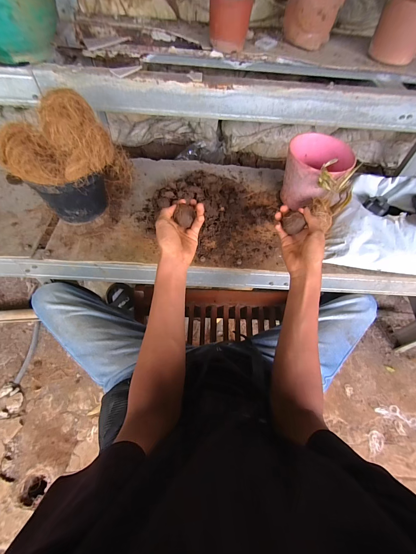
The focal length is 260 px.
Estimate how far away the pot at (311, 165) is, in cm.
65.5
